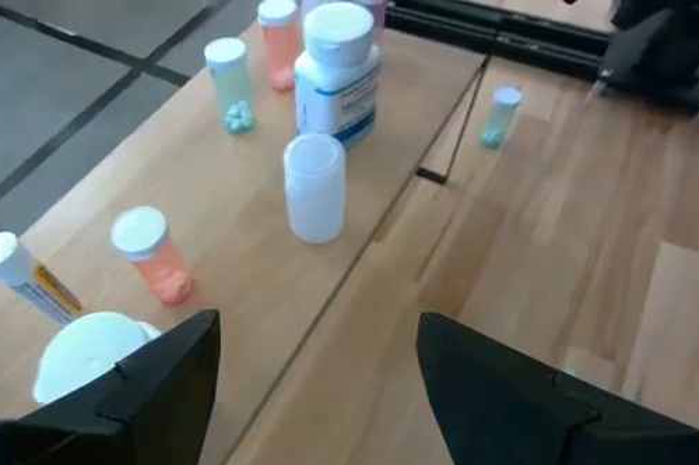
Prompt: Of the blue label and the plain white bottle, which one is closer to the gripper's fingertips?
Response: The plain white bottle.

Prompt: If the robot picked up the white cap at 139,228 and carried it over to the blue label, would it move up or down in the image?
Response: Up.

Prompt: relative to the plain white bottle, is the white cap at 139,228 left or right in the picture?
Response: Left.

